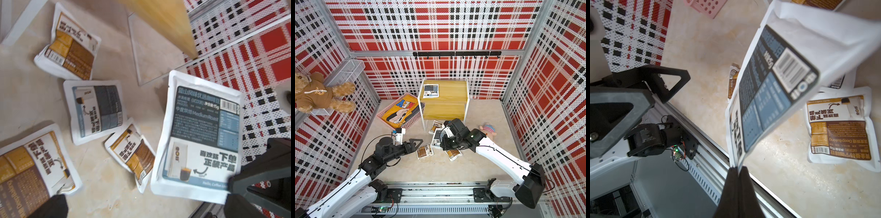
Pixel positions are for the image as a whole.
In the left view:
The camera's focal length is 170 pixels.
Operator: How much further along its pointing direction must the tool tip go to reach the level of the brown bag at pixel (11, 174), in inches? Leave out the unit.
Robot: 2.7
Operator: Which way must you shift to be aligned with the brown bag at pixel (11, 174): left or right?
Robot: left
